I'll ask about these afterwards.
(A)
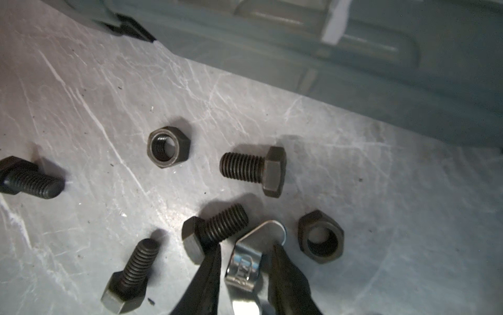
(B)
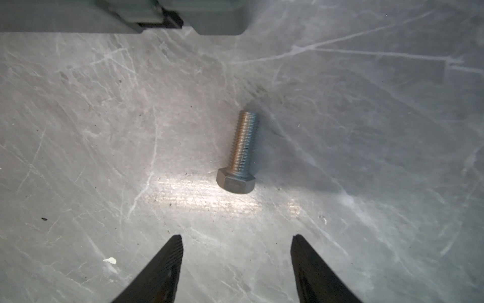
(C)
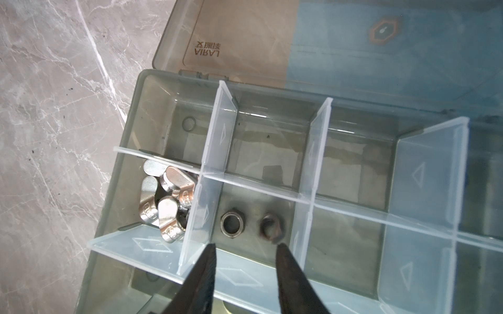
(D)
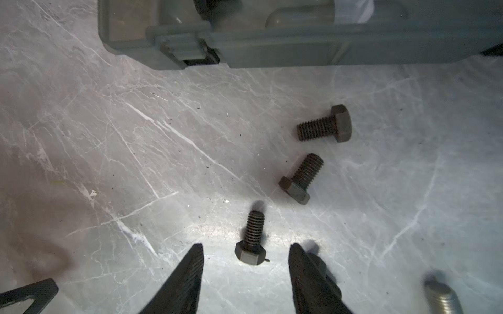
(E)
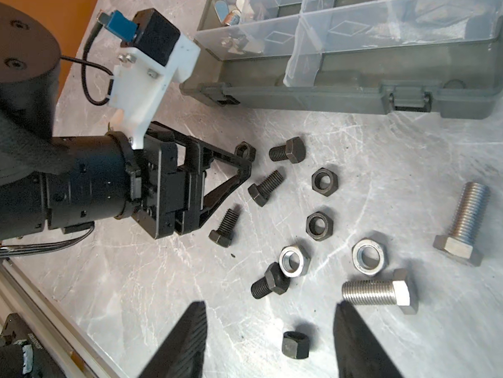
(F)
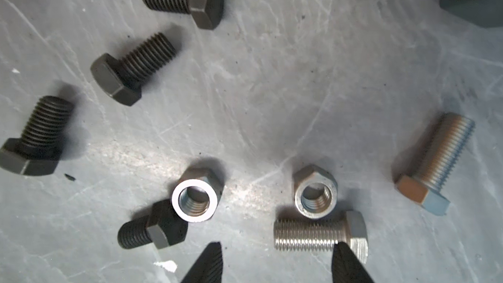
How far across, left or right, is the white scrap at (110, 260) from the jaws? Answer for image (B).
4.7 in to the left

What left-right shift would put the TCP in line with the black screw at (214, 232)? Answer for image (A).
0.6 in to the left

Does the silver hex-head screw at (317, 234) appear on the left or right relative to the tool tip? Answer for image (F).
Right

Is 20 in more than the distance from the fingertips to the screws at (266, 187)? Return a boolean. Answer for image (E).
True

